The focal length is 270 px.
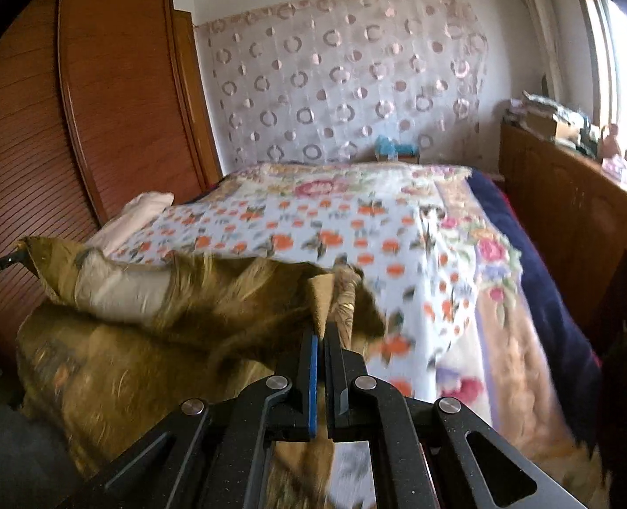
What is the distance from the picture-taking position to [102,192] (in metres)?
0.805

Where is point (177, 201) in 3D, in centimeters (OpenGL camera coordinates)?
(-68.9, 27.0, -124.6)

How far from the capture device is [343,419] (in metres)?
0.066

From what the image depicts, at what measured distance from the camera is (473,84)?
145.3 cm

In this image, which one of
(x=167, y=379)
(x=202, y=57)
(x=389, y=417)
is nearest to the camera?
(x=389, y=417)

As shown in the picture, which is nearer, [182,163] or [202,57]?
[182,163]

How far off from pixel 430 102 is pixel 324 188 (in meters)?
1.247

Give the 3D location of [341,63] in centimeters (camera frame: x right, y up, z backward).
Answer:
(19.3, 141.3, -165.2)

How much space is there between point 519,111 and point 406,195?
1.294 meters

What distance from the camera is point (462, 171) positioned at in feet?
3.948

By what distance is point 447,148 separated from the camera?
179.5cm

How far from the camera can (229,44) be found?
1.684m

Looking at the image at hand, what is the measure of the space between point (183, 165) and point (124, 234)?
0.967m

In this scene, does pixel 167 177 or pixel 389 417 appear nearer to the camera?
pixel 389 417

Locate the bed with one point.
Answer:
(365, 234)

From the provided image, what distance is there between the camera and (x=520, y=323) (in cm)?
47.6

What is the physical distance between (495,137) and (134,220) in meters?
2.278

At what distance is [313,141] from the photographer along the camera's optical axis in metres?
2.058
